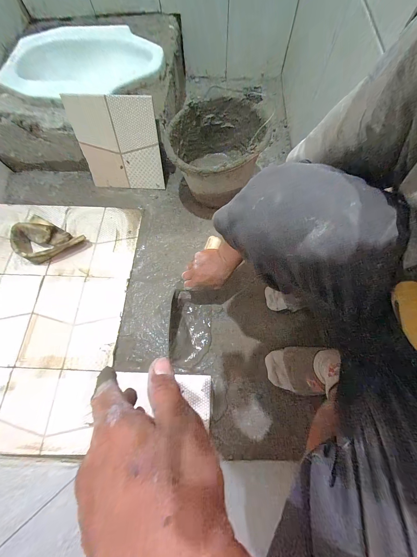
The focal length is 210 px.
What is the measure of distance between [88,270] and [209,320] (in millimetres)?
392

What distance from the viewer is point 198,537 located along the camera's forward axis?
0.080 meters

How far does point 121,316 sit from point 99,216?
0.345m

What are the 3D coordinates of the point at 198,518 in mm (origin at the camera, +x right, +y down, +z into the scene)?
(-4, 99, 85)

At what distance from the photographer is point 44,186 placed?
769mm

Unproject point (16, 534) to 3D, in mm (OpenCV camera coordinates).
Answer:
(-254, 338, 272)

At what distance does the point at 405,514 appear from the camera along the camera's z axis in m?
0.151

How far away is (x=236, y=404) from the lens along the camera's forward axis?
0.492 metres

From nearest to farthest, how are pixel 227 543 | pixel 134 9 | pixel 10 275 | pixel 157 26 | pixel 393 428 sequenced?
pixel 227 543 < pixel 393 428 < pixel 10 275 < pixel 134 9 < pixel 157 26

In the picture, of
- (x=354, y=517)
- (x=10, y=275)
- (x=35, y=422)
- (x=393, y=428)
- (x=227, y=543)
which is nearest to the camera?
(x=227, y=543)

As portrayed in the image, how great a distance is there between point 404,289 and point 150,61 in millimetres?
1079

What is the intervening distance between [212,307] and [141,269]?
246 millimetres

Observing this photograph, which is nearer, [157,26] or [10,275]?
[10,275]

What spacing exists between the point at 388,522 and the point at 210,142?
0.820m

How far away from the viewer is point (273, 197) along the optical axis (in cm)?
18.4

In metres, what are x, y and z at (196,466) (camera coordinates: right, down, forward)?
(-0.006, 0.094, 0.103)

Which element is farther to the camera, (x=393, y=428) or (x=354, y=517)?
(x=393, y=428)

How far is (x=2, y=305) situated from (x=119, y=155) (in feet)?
1.853

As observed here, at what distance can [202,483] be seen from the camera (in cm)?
9.7

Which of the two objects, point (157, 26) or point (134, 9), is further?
point (157, 26)

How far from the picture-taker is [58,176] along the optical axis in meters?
0.788

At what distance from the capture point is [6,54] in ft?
2.527

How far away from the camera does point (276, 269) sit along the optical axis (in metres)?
0.212
